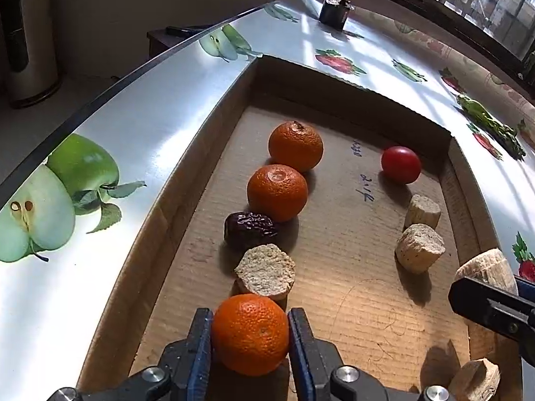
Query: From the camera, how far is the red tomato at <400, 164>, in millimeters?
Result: 202 millimeters
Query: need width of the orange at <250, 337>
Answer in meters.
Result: 0.028 meters
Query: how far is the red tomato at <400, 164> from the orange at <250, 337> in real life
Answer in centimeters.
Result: 17.5 centimeters
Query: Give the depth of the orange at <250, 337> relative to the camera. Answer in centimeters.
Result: 10.2 centimeters
